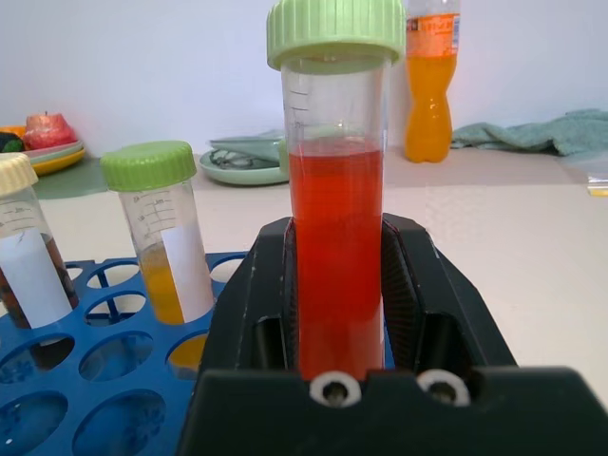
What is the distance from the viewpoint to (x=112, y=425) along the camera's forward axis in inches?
4.73

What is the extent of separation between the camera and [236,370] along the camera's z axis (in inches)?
2.52

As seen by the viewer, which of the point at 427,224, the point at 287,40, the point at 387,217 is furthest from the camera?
the point at 427,224

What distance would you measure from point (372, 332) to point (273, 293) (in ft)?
0.15

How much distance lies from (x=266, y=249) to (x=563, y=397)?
0.195 feet

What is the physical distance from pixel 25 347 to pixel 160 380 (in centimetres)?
7.6

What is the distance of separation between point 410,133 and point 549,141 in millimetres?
173

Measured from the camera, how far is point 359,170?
8.5 centimetres

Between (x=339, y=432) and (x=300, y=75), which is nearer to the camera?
(x=339, y=432)

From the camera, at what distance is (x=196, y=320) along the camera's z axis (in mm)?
162

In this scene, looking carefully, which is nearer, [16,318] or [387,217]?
[387,217]

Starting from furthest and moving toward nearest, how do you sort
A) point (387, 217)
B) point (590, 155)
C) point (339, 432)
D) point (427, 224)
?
point (590, 155) → point (427, 224) → point (387, 217) → point (339, 432)

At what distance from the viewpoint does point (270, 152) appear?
18.39 inches

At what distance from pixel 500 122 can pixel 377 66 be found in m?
0.56

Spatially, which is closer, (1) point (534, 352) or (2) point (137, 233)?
(2) point (137, 233)

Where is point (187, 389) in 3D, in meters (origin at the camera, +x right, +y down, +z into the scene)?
(-0.037, 0.053, 0.122)

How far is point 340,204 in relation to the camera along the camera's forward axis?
86 mm

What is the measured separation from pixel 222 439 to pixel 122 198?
11.4 centimetres

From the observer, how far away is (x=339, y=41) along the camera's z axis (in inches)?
2.82

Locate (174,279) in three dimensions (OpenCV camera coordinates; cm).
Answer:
(-5.2, 2.2, 15.5)

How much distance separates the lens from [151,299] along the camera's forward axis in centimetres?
16.2

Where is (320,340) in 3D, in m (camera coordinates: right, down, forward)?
(0.006, 0.031, 0.101)

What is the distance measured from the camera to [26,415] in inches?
5.05
